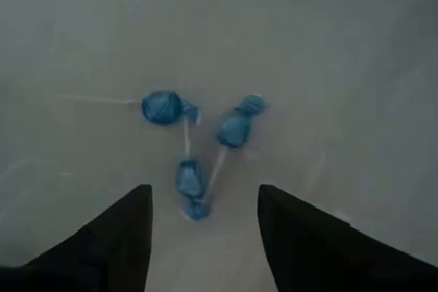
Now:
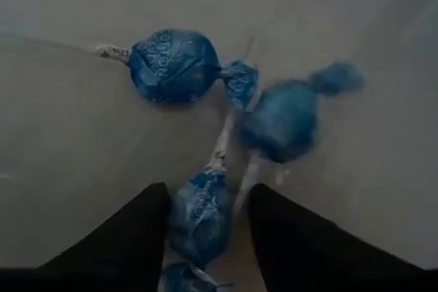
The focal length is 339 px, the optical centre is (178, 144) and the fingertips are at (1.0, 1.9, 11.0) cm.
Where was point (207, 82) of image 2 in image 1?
[176, 114]
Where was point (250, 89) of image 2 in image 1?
[196, 115]
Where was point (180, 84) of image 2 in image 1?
[164, 116]
